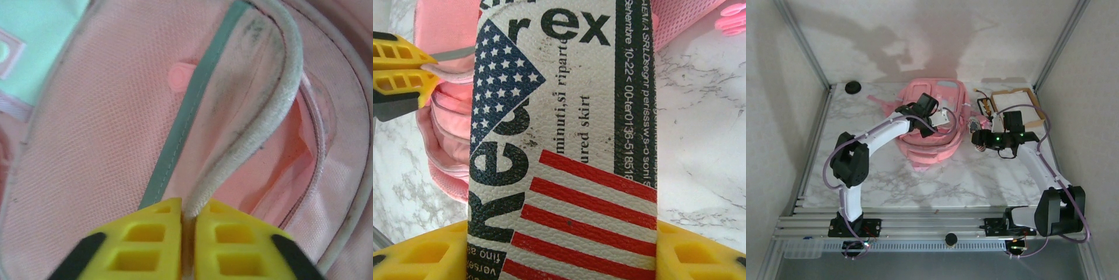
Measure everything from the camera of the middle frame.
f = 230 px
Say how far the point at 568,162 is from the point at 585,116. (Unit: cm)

1.3

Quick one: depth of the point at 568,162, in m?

0.064

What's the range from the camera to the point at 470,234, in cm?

6.4

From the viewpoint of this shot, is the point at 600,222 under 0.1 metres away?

Yes.

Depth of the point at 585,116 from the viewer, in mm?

66

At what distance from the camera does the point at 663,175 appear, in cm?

20.7

